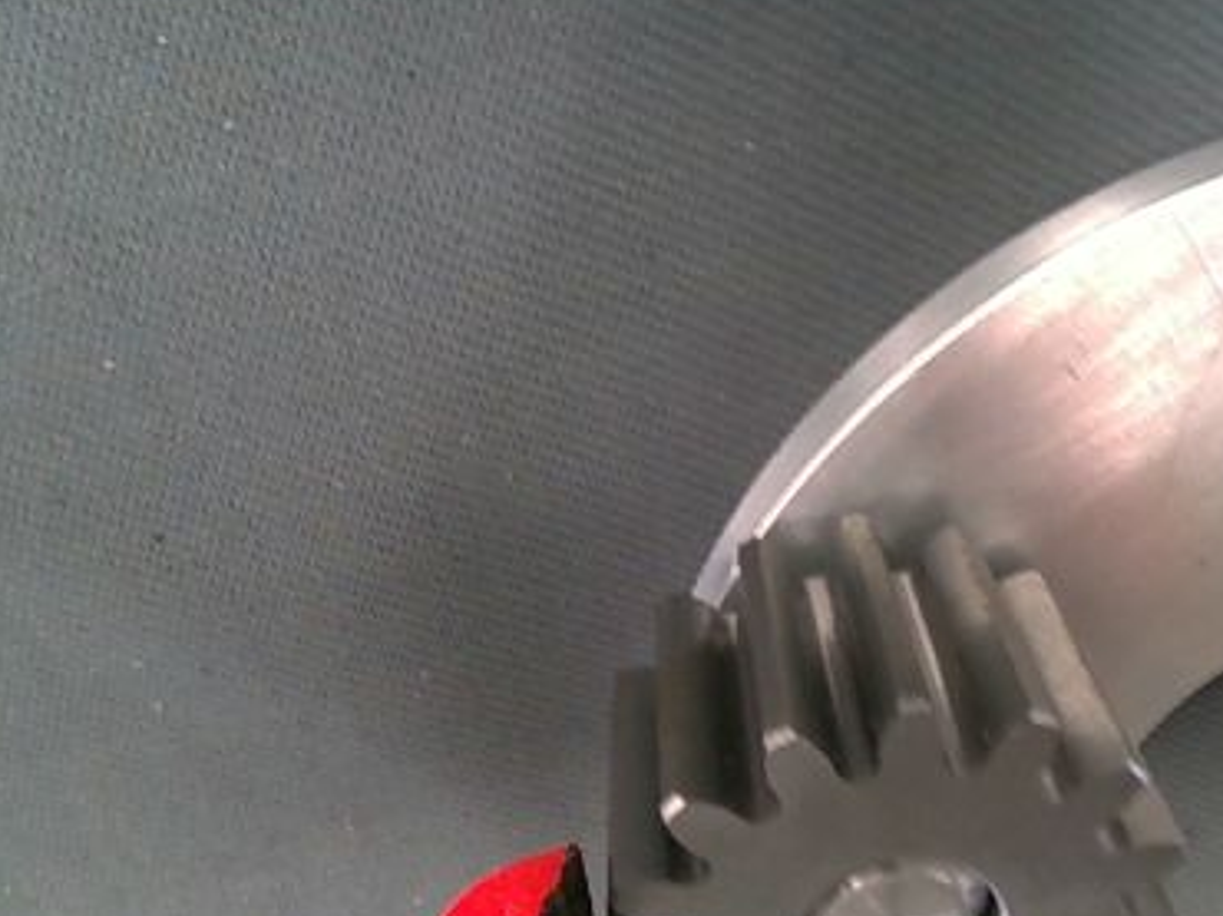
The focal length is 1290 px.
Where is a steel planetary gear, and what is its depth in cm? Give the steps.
Location: (897, 841)
Edges: (613, 816), (1168, 816)
Size in the image = 1168 - 613 = 555 px
Actual size: about 3.8 cm
Distance from the camera = focal length * actual size / size in the image = 1290 * 3.8 / 555 = 8.8 cm
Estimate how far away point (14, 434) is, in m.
0.100
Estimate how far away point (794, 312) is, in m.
0.101
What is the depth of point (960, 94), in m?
0.094
